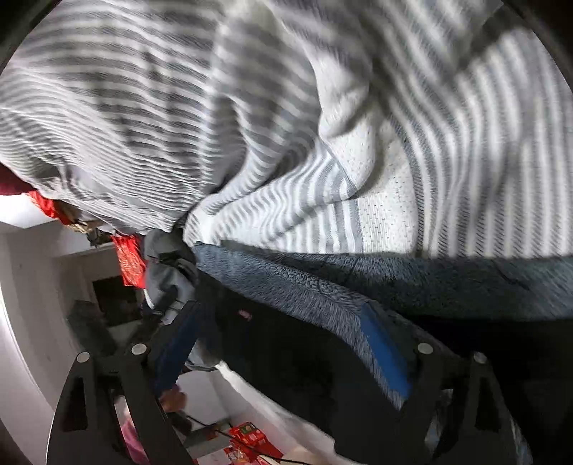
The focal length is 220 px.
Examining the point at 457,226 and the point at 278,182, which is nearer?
the point at 457,226

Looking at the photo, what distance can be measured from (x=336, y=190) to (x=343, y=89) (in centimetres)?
7.8

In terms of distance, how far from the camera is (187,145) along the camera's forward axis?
0.171 m

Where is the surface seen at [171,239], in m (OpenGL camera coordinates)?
(-0.292, 0.019, -0.543)

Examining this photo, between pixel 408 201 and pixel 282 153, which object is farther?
pixel 282 153

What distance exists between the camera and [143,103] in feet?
0.384

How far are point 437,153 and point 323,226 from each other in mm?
110

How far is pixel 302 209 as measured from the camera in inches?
7.25

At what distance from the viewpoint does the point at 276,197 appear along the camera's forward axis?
0.207 meters

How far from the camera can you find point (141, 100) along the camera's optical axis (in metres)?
0.113

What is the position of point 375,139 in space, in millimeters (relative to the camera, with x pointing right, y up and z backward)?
(57, 64, -113)

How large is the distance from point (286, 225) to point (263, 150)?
0.073 metres

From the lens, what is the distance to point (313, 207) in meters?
0.179

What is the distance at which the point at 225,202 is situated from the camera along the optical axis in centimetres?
29.1

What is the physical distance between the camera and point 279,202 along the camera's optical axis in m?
0.206

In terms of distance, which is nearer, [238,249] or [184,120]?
[184,120]

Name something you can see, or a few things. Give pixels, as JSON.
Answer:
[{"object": "blue-grey band", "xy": [358, 279]}]

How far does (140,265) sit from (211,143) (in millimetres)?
1400
